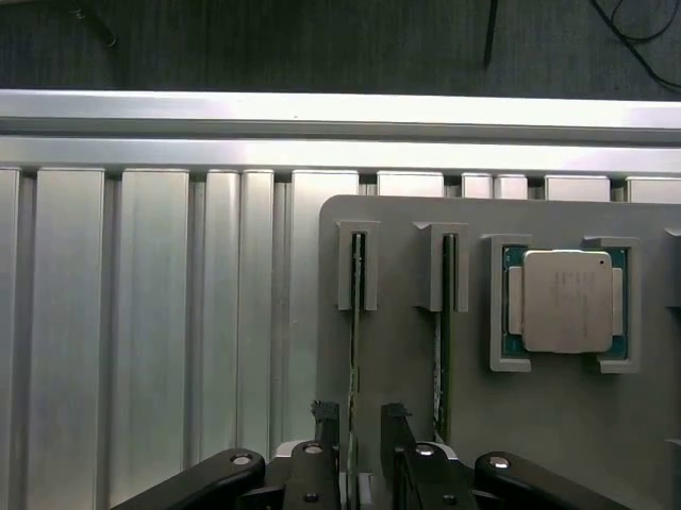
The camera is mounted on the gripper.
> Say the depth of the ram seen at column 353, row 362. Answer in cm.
16.4cm
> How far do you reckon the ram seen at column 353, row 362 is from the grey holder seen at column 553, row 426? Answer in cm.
9.8cm
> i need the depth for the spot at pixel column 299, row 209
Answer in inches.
7.6in
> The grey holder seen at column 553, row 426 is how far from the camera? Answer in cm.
18.5cm
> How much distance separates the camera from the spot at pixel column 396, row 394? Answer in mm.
184mm
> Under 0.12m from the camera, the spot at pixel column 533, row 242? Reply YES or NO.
NO
